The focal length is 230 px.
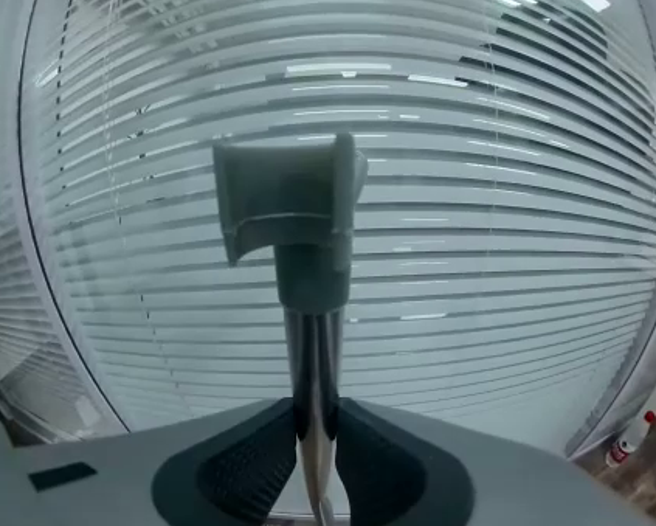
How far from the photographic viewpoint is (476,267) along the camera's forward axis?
209mm

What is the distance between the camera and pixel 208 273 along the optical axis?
212 mm

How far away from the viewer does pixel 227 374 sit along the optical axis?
247mm

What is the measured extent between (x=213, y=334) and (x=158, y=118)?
0.222 meters

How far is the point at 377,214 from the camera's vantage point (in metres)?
0.197

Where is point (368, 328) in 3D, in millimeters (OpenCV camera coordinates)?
(41, 65, 227)

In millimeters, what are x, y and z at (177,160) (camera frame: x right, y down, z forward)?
(-133, -95, 182)

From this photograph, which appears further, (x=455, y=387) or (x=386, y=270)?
(x=455, y=387)

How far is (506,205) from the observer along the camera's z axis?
19.2 centimetres

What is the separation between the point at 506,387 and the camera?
25.4 cm

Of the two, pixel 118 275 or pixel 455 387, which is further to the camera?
pixel 455 387

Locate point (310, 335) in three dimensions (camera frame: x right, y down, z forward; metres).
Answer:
(-0.006, 0.027, 0.082)

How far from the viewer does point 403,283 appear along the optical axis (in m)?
0.214

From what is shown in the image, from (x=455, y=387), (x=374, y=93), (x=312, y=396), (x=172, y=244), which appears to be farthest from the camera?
(x=455, y=387)

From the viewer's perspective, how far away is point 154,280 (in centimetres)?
21.4

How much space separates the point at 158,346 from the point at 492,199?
0.396m

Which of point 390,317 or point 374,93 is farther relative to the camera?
point 390,317

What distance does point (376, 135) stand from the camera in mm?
179

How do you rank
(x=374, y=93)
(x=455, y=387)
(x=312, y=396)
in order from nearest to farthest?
1. (x=312, y=396)
2. (x=374, y=93)
3. (x=455, y=387)

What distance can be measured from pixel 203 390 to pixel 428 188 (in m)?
0.343

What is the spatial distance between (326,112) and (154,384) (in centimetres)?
38.7

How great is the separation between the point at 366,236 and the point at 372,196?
3.4 centimetres

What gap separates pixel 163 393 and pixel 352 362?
276 millimetres
